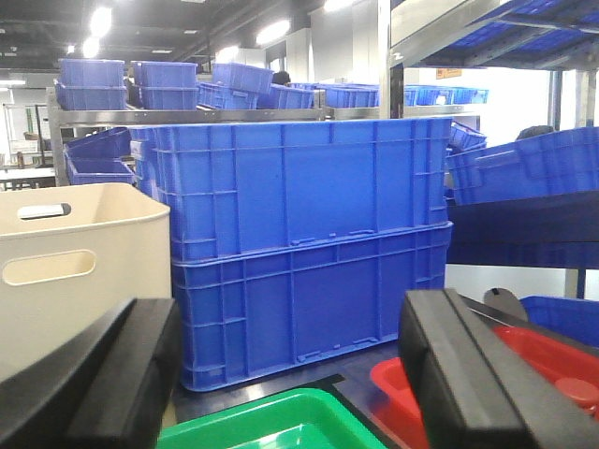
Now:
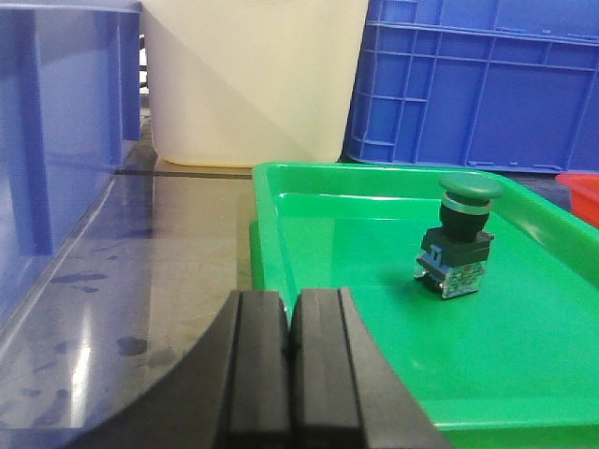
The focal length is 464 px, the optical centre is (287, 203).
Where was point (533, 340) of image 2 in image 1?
out of view
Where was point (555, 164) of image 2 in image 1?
[370, 335]
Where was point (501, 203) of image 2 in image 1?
[329, 426]
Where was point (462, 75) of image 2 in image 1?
[272, 287]
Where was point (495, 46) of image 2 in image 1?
[294, 258]
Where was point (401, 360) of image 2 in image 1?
out of view
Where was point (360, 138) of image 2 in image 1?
[191, 367]
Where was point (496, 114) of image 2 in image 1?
[310, 310]
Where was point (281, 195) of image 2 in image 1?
out of view
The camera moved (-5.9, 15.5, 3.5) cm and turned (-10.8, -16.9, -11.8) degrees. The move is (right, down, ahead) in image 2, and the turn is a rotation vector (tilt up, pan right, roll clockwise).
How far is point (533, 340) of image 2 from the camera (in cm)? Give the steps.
In image 1: out of view, so can't triangulate
Depth by eye ≈ 26.6 cm
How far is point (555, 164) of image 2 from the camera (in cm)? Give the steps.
In image 1: (370, 335)
Lens distortion: small
With the camera's turn undone = (370, 335) rotated by (10.8, 16.9, 11.8) degrees = (494, 281)
Shift in y = 281 - 164 = 117 px
Pixels from centre = 281 - 203 = 78 px
Depth = (focal length * move down - pixels from centre * move ahead) / shift = (464 * 15.5 - 78 * 3.5) / 117 = (7192 - 273) / 117 = 6919 / 117 = 59.1 cm
